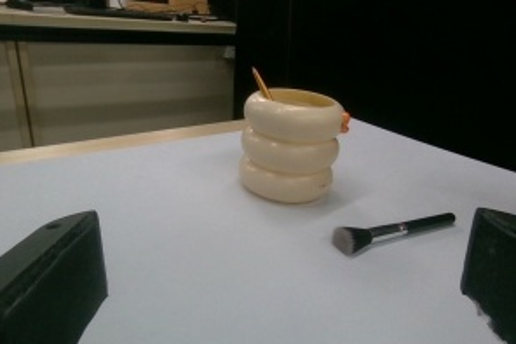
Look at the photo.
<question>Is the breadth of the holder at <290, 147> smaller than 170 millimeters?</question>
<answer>Yep.</answer>
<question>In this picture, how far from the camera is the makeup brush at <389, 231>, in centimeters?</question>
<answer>34.0</answer>
